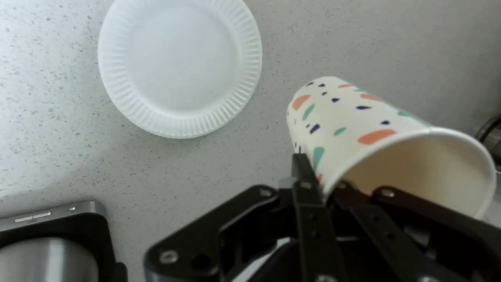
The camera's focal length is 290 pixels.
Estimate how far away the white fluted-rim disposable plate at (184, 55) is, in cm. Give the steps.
Physical span: about 22.8 cm
Opposite edges: (99, 69), (261, 69)
Span in pixels = 261 - 99 = 162 px
Depth = focal length * physical span / span in pixels = 290 * 22.8 / 162 = 40.8 cm
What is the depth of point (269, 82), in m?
0.490
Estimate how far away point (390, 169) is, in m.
0.181
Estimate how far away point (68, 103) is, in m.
0.361
